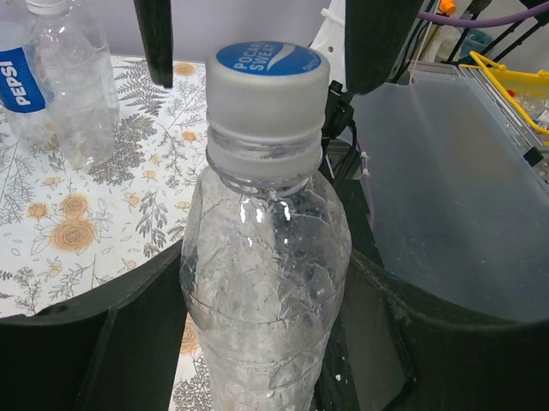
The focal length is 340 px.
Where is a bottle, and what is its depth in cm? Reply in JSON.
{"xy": [266, 253], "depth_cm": 9.5}
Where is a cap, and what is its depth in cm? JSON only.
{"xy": [266, 86], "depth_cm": 7.0}
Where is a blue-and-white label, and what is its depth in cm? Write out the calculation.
Pixel: (260, 57)
Endpoints: (217, 59), (320, 59)
Size in the image = 320 - 217 = 103 px
Real size ≈ 2.4 cm
Depth = focal length * real size / size in the image = 340 * 2.4 / 103 = 7.9 cm
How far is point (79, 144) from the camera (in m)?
0.407
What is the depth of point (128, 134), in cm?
48.8
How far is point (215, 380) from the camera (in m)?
0.144
